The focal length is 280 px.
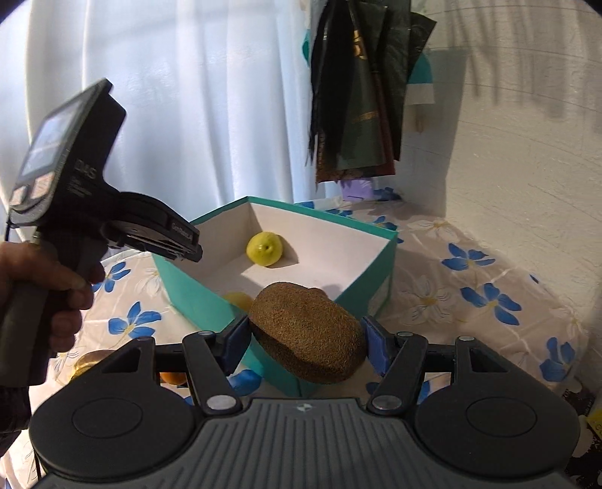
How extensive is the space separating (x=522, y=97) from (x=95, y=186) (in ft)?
1.81

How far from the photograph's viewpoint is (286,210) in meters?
0.46

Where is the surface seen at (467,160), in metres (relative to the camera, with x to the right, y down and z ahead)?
(0.324, -0.186, 0.470)

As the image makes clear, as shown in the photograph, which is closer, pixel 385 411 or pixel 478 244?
pixel 385 411

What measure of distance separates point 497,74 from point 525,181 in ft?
0.64

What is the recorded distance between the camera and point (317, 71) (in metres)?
0.37

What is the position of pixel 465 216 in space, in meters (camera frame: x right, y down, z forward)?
(0.339, -0.078, 0.521)

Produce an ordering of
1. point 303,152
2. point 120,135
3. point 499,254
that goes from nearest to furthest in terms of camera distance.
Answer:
point 499,254
point 120,135
point 303,152

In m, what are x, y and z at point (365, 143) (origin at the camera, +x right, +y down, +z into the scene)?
(0.099, -0.180, 0.428)

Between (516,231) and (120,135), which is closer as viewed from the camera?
(516,231)

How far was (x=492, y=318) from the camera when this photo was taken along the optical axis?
32.9 cm

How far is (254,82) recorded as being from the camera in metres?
0.55

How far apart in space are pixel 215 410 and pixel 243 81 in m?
0.66

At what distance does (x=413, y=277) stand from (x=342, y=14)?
17.43 inches

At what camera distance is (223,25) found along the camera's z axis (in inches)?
18.18

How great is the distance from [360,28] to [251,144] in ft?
1.25

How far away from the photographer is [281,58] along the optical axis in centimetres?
53.4

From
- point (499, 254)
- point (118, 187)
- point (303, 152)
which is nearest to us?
point (499, 254)

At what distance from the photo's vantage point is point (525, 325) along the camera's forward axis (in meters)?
0.30

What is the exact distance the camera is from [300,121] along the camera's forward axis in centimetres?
63.2

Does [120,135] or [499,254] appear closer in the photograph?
[499,254]

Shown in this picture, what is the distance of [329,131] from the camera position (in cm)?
45.6

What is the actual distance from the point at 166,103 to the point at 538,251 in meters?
0.81
